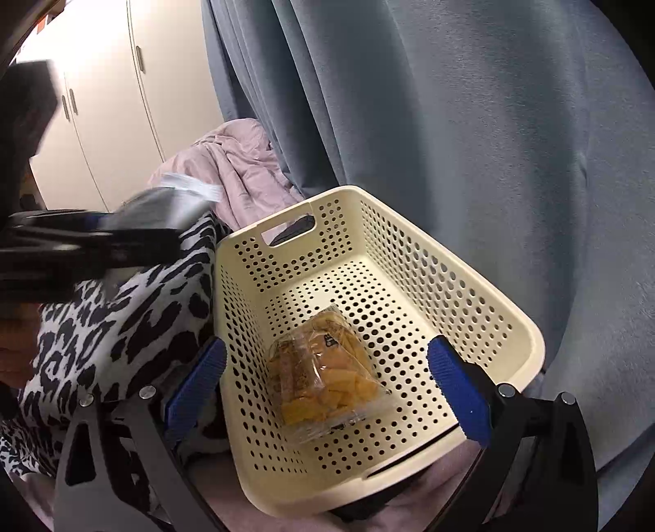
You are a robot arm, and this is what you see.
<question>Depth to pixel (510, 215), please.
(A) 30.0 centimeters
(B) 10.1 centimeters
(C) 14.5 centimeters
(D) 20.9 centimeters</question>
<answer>(C)</answer>
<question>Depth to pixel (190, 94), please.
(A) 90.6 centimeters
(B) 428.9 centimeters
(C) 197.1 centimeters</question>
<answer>(A)</answer>
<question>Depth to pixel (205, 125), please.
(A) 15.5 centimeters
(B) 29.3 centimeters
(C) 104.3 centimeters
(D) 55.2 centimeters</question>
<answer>(C)</answer>
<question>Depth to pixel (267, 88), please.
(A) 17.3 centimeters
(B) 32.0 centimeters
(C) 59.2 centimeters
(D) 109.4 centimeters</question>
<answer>(B)</answer>
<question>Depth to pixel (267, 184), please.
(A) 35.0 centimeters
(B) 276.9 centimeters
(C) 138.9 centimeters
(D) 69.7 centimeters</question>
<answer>(D)</answer>
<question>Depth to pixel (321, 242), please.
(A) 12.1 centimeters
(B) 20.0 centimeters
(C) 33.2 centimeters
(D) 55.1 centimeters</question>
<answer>(C)</answer>
